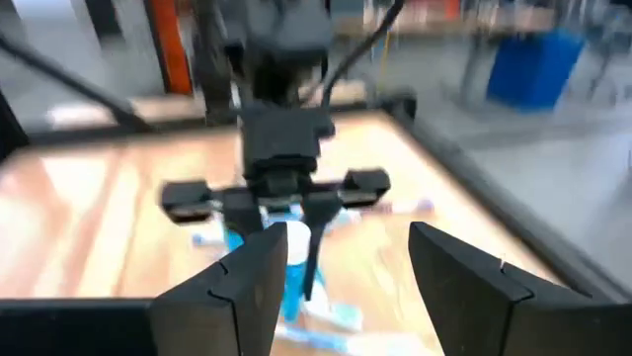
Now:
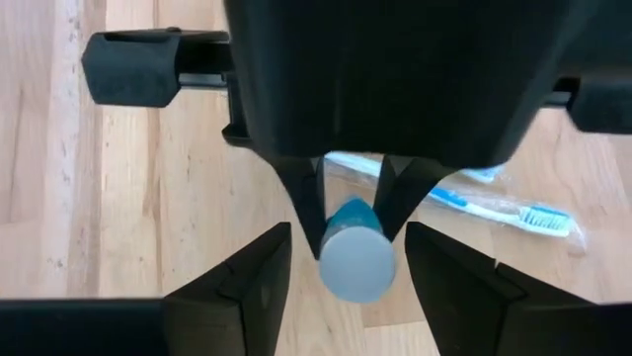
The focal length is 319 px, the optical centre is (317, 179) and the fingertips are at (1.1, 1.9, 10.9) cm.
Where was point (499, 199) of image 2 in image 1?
[362, 339]
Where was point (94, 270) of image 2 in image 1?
out of view
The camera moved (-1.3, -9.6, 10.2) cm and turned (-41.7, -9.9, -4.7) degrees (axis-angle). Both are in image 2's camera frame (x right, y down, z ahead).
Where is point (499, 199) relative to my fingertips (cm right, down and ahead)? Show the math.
Match in image 1: (362, 339)
Lens distortion: small
Corrected for the turn = (362, 339) rotated by (41.7, 9.9, 4.7) degrees = (413, 99)
Disparity in y = 99 − 199 = -100 px
Pixels from centre = 99 − 179 = -80 px
Depth = (focal length × move down − pixels from centre × move ahead) / disparity = (319 × (-9.6) − (-80) × 10.2) / (-100) = (-3062.4 − (-816)) / (-100) = -2246.4 / (-100) = 22.5 cm
Right of the camera = (x − centre x) × depth / focal length = (499 − 317) × 22.5 / 319 = 12.8 cm
Down from the camera = (y − centre y) × depth / focal length = (199 − 179) × 22.5 / 319 = 1.4 cm
From the fingertips = (right, down, depth) − fingertips = (12.8, 1.4, 22.5) − (1.1, 1.9, 10.9) = (11.7, -0.5, 11.6) cm
Between the fingers? no
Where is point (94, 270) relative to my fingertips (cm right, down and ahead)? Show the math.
Match in image 1: out of view, so can't triangulate
Depth ≈ 23.0 cm
Right of the camera ≈ -16.3 cm
Down from the camera ≈ 6.7 cm
From the fingertips = (right, down, depth) − fingertips = (-16.3, 6.7, 23.0) − (1.1, 1.9, 10.9) = (-17.4, 4.8, 12.1) cm
Between the fingers? no
